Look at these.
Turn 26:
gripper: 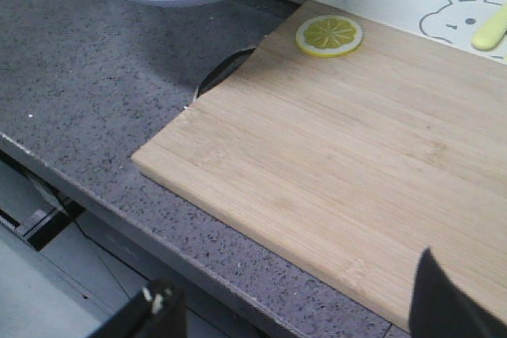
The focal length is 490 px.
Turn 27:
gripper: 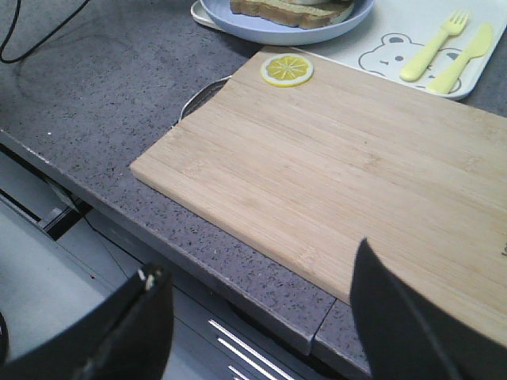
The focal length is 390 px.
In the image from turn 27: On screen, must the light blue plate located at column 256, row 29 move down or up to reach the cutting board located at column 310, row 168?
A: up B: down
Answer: B
